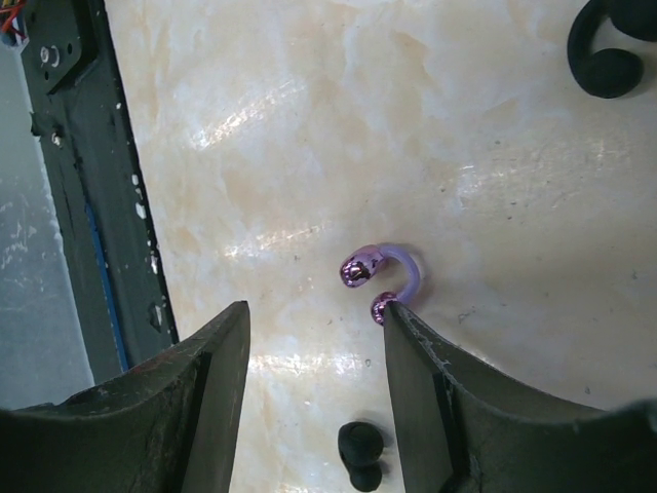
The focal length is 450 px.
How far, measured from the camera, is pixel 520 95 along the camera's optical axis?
12.7 cm

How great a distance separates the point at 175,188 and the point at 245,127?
0.066 meters

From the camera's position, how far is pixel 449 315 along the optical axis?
0.151 metres

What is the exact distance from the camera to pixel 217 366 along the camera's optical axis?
99 mm

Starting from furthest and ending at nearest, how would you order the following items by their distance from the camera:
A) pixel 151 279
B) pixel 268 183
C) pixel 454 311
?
pixel 151 279 > pixel 268 183 > pixel 454 311

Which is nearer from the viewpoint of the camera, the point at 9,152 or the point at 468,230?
the point at 468,230

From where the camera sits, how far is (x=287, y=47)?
178 mm

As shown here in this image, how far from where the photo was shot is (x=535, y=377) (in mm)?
136

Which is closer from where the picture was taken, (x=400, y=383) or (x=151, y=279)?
(x=400, y=383)

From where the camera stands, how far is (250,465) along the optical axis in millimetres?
235

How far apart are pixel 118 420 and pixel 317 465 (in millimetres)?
171

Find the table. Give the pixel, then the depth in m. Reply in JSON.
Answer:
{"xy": [530, 195], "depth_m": 0.129}

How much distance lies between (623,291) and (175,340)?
23.0 cm

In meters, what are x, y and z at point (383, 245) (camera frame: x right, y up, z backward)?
(0.020, 0.000, -0.163)

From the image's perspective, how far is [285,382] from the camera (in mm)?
208

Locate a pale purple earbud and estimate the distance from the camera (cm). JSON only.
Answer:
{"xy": [412, 271], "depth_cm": 15.5}

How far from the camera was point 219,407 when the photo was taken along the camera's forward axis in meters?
0.103

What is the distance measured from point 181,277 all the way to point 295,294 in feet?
0.286

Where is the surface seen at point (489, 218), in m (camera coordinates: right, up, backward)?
(0.050, 0.009, -0.138)
